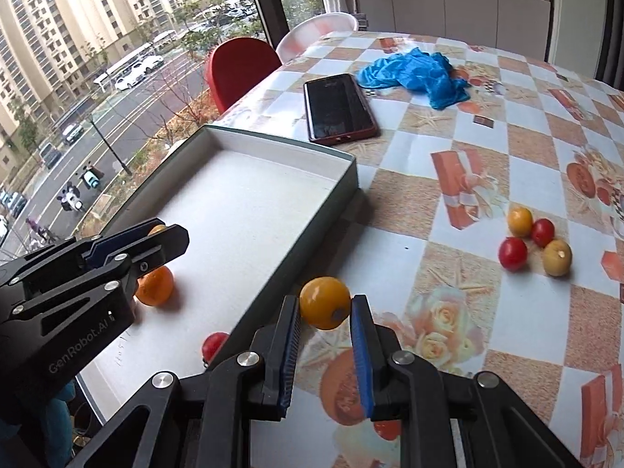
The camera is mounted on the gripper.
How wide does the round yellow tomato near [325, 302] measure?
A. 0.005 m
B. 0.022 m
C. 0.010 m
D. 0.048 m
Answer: B.
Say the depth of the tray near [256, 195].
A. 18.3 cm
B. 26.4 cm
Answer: B.
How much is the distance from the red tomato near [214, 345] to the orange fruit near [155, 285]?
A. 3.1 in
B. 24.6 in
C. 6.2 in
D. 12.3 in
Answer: A.
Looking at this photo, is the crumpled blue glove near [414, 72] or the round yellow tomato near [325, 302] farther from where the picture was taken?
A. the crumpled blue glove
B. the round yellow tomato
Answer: A.
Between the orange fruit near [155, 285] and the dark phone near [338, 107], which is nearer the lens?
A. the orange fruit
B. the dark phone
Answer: A.
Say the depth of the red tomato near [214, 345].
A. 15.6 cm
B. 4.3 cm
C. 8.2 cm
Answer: A.
